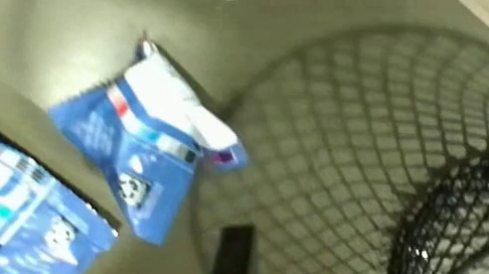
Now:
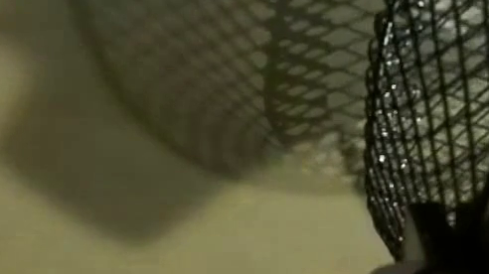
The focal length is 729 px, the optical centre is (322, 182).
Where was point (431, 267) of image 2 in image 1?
on the gripper
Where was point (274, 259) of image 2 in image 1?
out of view
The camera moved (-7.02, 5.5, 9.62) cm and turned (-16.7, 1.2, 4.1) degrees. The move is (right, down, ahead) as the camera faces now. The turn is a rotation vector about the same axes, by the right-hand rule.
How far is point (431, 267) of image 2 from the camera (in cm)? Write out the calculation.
In image 1: it moves with the camera, so can't triangulate
Depth by eye ≈ 13.4 cm
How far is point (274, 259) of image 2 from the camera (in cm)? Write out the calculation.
In image 1: out of view, so can't triangulate
Depth by eye ≈ 34.3 cm
